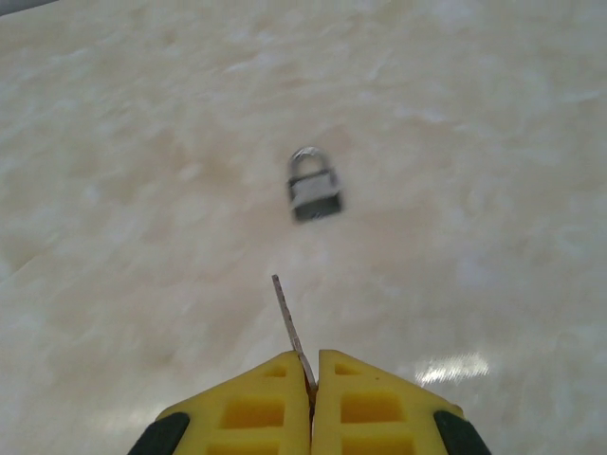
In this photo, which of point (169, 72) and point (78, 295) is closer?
point (78, 295)

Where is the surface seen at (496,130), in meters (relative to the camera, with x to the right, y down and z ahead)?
(0.127, -0.067, 0.245)

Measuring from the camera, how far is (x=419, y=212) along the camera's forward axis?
237mm

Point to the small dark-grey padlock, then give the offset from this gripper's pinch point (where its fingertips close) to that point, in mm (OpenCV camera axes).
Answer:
(313, 187), offset (6, -64, 148)

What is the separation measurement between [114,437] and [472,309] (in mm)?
231

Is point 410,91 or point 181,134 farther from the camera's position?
point 181,134

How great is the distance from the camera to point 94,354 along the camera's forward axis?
245 millimetres

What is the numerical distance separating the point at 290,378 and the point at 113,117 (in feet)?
0.974

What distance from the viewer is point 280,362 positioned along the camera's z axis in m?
0.083

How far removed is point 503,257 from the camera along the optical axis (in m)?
0.221

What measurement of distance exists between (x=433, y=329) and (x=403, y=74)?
7.01 inches

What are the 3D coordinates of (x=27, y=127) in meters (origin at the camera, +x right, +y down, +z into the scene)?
(-0.234, -0.088, 0.312)

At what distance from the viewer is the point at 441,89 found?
0.852 ft

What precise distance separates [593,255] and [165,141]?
0.965 feet

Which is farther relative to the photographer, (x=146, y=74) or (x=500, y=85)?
(x=146, y=74)

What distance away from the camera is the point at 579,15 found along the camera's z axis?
0.259 metres

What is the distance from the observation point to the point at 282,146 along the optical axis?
0.875 ft

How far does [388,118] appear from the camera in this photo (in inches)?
10.23

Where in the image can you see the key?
(289, 320)
